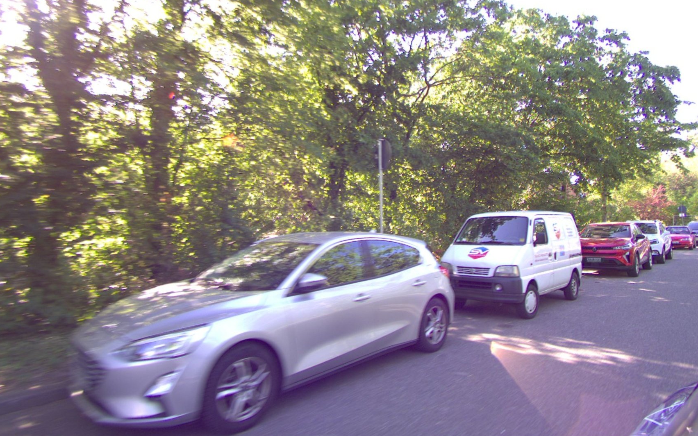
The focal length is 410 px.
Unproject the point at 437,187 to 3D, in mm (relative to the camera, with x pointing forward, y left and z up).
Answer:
(10964, -2359, 769)

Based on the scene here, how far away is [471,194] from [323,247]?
10157 mm

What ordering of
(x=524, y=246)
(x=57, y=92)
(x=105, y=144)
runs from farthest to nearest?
(x=524, y=246)
(x=105, y=144)
(x=57, y=92)

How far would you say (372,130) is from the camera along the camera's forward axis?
9.56m

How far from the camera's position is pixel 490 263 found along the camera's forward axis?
673 centimetres

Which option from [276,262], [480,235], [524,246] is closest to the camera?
[276,262]

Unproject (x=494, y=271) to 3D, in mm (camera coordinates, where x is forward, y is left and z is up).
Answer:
(6657, -2327, -833)

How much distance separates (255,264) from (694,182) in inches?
2659

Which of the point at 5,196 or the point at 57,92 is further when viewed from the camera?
the point at 57,92

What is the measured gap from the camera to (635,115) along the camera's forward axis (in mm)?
20726

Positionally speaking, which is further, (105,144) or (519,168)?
(519,168)

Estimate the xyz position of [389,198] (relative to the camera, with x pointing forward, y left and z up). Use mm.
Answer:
(12577, -1256, 566)

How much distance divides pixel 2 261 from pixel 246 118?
11.1 ft

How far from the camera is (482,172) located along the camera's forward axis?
13.0 m

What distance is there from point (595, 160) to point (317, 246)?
15903mm

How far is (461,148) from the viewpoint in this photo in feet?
37.6

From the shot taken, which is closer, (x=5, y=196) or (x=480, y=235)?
(x=5, y=196)

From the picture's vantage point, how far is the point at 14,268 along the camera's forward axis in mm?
4374

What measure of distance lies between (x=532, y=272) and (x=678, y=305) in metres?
3.04

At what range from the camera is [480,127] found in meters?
10.4

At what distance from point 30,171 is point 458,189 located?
11040 mm

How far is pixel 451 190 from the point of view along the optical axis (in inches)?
486

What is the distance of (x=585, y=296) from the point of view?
28.1ft
